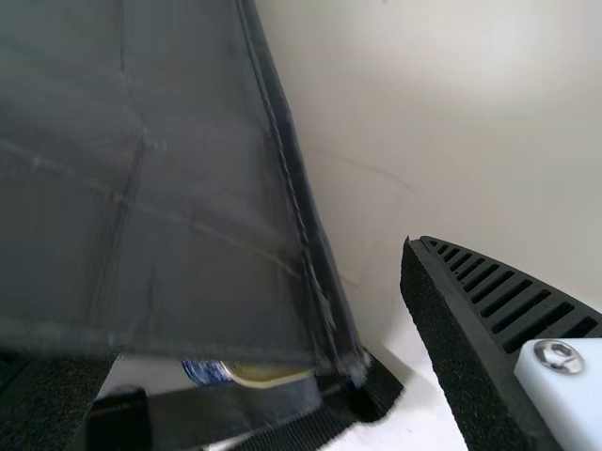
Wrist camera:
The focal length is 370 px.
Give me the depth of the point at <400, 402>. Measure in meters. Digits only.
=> 0.153
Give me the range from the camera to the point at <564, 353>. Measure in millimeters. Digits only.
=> 61
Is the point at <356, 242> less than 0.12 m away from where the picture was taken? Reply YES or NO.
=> NO
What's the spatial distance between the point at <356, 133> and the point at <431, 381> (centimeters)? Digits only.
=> 11.8
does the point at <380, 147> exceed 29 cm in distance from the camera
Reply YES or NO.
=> NO
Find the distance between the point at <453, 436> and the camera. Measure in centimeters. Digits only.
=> 14.0
